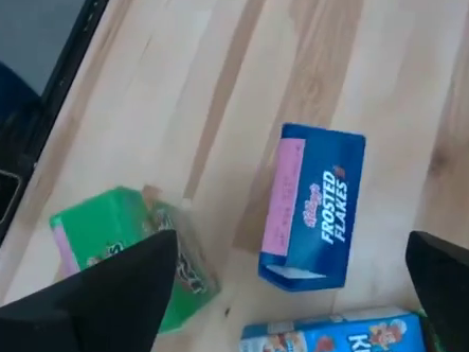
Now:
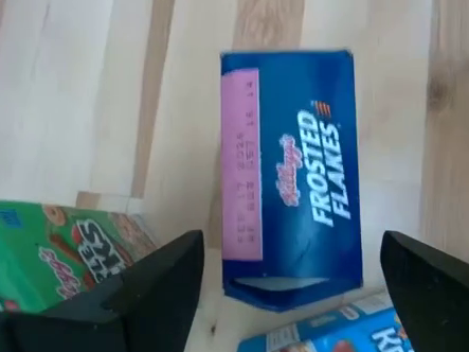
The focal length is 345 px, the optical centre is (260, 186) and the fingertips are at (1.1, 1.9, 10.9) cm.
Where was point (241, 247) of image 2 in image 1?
[275, 246]
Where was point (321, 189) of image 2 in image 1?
[329, 220]
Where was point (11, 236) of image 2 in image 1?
[131, 212]
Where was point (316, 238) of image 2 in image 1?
[320, 250]
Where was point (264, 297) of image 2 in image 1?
[281, 280]
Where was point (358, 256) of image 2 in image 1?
[344, 266]
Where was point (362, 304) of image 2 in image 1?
[346, 314]
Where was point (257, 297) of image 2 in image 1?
[277, 279]
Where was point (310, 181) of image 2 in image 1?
[324, 215]
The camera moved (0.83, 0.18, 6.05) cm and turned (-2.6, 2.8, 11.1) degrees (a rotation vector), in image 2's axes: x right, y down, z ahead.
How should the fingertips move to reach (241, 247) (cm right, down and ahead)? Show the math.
Match in image 1: (275, 246)
Lens distortion: small
Without the rotation = (275, 246) rotated by (2.6, -2.8, -11.1) degrees = (268, 228)
Disparity in x = 268 − 241 = 27 px
Pixels from centre = 268 − 260 = 8 px
Depth = (focal length × move right − pixels from centre × move ahead) ÷ disparity = (345 × 0.83 − 8 × 6.05) ÷ 27 = (286.35 − 48.4) ÷ 27 = 237.95 ÷ 27 = 8.8 cm
Right of the camera = (x − centre x) × depth ÷ focal length = (241 − 260) × 8.8 ÷ 345 = -0.5 cm
Down from the camera = (y − centre y) × depth ÷ focal length = (247 − 186) × 8.8 ÷ 345 = 1.6 cm
Offset = (right, down, depth) − fingertips = (-0.5, 1.6, 8.8) − (1.1, 1.9, 10.9) = (-1.6, -0.3, -2.1) cm
Would closing now pinch that exact spot? maybe
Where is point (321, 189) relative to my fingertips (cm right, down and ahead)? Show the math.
Match in image 1: (329, 220)
Lens distortion: small
Without the rotation = (329, 220) rotated by (2.6, -2.8, -11.1) degrees = (315, 192)
Disparity in x = 315 − 321 = -6 px, too small to triangulate
Depth ≈ 9.3 cm
Right of the camera = (x − centre x) × depth ÷ focal length = (321 − 260) × 9.3 ÷ 345 = 1.6 cm
Down from the camera = (y − centre y) × depth ÷ focal length = (189 − 186) × 9.3 ÷ 345 = 0.1 cm
Offset = (right, down, depth) − fingertips = (1.6, 0.1, 9.3) − (1.1, 1.9, 10.9) = (0.5, -1.8, -1.6) cm
Would closing now pinch that exact spot? no
